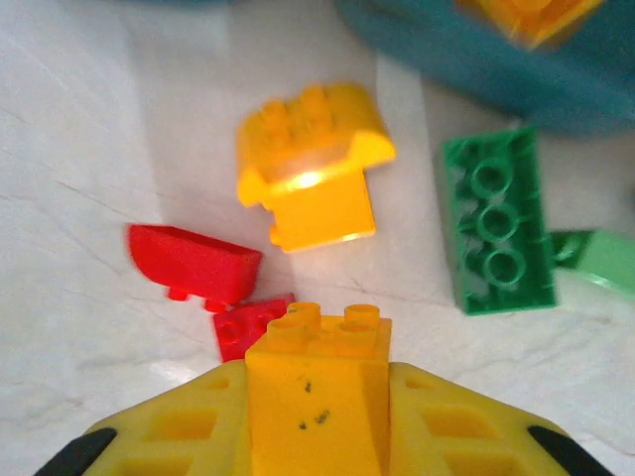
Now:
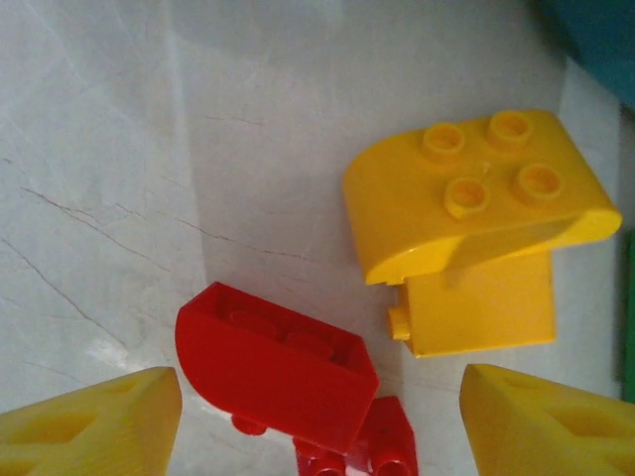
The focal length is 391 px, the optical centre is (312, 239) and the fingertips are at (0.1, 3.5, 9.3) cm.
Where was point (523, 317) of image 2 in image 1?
[350, 218]
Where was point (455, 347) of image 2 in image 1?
[309, 243]
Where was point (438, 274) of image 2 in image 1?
[289, 195]
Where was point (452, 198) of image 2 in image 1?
[275, 140]
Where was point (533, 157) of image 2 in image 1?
[327, 109]
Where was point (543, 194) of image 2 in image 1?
[329, 129]
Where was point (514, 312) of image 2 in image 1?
[344, 215]
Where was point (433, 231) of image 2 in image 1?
[262, 160]
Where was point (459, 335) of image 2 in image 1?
[311, 234]
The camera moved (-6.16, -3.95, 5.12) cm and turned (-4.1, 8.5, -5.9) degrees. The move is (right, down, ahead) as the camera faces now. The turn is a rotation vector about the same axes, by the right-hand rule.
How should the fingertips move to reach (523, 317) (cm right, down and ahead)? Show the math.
Same point in image 1: (350, 218)
Lens distortion: small
Without the rotation = (350, 218) rotated by (4.1, -8.5, 5.9) degrees = (295, 191)
Shift in x = 295 - 523 = -228 px
Pixels from centre = 295 - 312 = -17 px
Depth = (focal length * move right - pixels from centre * move ahead) / shift = (391 * (-6.16) - (-17) * 5.12) / (-228) = (-2408.56 - (-87.04)) / (-228) = -2321.52 / (-228) = 10.2 cm
Right of the camera = (x - centre x) * depth / focal length = (523 - 312) * 10.2 / 391 = 5.5 cm
Down from the camera = (y - centre y) * depth / focal length = (317 - 239) * 10.2 / 391 = 2.0 cm
Offset = (right, down, depth) - fingertips = (5.5, 2.0, 10.2) - (0.1, 3.5, 9.3) = (5.4, -1.5, 0.9) cm
Would the fingertips close on that exact spot? no
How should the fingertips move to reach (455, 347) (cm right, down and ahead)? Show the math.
Same point in image 1: (309, 243)
Lens distortion: small
Without the rotation = (309, 243) rotated by (4.1, -8.5, 5.9) degrees = (252, 212)
Shift in x = 252 - 455 = -203 px
Pixels from centre = 252 - 312 = -60 px
Depth = (focal length * move right - pixels from centre * move ahead) / shift = (391 * (-6.16) - (-60) * 5.12) / (-203) = (-2408.56 - (-307.2)) / (-203) = -2101.36 / (-203) = 10.4 cm
Right of the camera = (x - centre x) * depth / focal length = (455 - 312) * 10.4 / 391 = 3.8 cm
Down from the camera = (y - centre y) * depth / focal length = (347 - 239) * 10.4 / 391 = 2.9 cm
Offset = (right, down, depth) - fingertips = (3.8, 2.9, 10.4) - (0.1, 3.5, 9.3) = (3.7, -0.6, 1.1) cm
Would the fingertips close on that exact spot? maybe
